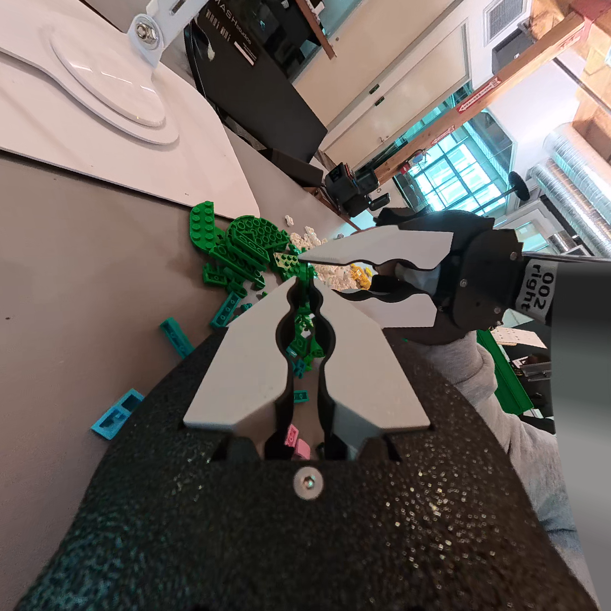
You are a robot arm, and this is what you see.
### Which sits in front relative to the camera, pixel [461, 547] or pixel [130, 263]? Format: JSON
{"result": "pixel [461, 547]"}

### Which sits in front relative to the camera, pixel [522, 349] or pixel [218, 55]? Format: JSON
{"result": "pixel [218, 55]"}

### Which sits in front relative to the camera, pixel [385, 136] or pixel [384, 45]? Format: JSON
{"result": "pixel [384, 45]"}

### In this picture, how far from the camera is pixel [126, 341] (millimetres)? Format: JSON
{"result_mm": 114}

